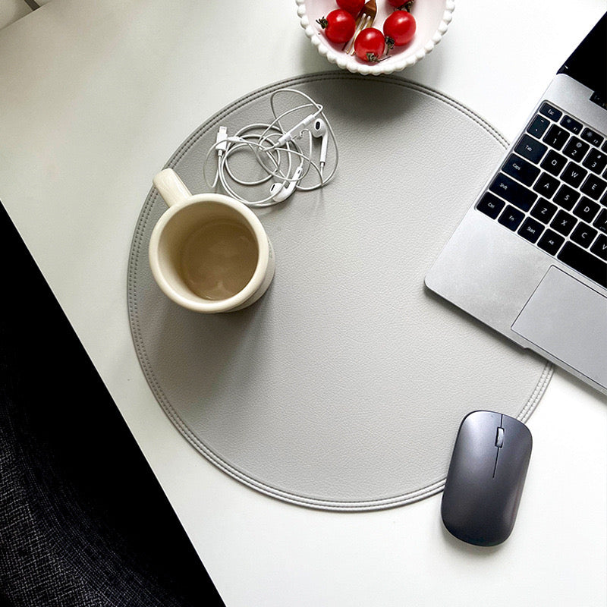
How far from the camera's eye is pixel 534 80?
0.66m

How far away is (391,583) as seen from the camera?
25.2 inches

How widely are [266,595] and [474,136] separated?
1.83 feet

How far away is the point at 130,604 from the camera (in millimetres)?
651

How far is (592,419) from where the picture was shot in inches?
25.5

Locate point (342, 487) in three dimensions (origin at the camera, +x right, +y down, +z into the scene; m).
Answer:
(0.04, 0.20, 0.64)

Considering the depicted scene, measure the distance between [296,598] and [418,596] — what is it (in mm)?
133

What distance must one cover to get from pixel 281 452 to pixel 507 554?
0.27 meters

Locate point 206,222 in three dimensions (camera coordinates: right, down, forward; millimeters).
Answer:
(-100, -83, 605)

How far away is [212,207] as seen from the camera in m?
0.58

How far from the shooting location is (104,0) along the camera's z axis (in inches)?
26.4

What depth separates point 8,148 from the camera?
0.66m

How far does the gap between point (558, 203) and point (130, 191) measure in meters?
0.47

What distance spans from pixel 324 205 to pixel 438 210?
5.0 inches

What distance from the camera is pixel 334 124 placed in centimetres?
66

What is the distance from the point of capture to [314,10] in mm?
641

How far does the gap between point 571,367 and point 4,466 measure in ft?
2.00

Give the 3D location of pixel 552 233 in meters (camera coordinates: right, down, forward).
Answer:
(0.27, -0.08, 0.64)
